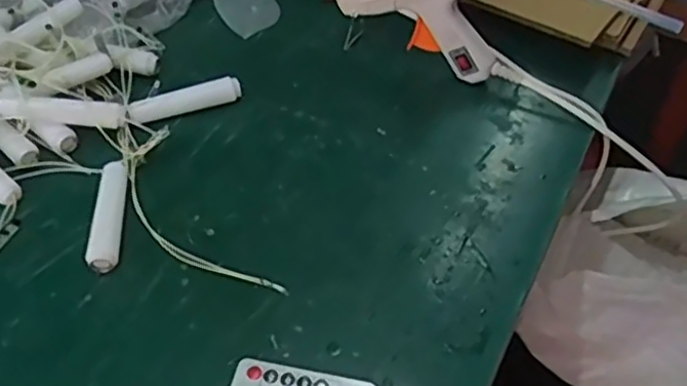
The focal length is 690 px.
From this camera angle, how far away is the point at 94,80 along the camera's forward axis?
572mm

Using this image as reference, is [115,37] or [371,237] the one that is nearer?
[371,237]

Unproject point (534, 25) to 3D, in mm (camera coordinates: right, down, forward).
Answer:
(169, -148, 606)

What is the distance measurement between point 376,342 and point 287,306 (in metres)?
0.06

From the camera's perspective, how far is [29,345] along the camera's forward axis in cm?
42.0

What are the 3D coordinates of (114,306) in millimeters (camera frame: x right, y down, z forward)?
(-146, 72, 437)

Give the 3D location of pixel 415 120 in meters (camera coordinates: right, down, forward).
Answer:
(0.059, -0.059, 0.558)

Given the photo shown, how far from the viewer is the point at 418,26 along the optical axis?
0.58 m

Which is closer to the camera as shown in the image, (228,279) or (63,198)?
(228,279)

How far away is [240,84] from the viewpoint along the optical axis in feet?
1.86

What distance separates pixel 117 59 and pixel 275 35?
0.14m

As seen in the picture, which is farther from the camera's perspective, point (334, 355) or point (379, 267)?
point (379, 267)

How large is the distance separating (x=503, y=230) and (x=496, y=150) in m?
0.08

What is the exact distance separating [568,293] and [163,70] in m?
0.42

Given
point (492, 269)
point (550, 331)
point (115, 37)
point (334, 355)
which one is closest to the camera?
point (334, 355)

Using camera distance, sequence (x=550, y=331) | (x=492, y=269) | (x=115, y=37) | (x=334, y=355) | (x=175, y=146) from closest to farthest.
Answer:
(x=334, y=355), (x=492, y=269), (x=175, y=146), (x=115, y=37), (x=550, y=331)

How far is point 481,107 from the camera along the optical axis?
0.58 m

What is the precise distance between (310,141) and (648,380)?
0.45 metres

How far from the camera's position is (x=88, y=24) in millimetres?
624

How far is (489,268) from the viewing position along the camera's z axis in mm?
457

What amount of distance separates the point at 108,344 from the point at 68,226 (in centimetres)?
10.8

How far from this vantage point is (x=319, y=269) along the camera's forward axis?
45.7cm

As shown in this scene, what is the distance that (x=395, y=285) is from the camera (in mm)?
453
